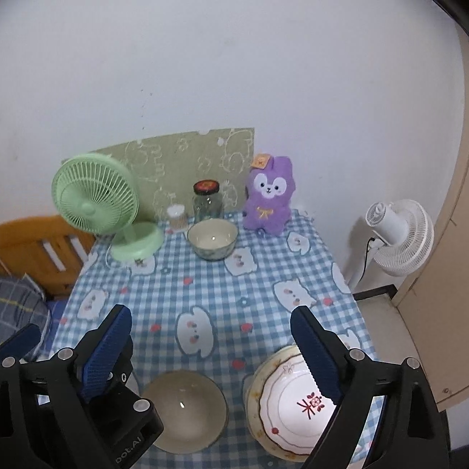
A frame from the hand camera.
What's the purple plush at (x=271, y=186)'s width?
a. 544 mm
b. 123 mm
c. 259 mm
b.
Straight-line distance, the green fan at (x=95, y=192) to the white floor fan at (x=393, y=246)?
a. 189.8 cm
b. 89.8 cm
b.
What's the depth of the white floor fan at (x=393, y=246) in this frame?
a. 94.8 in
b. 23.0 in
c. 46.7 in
b.
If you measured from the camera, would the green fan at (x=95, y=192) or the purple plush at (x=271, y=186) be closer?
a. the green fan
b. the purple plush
a.
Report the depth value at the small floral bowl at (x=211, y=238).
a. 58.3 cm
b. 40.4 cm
a.
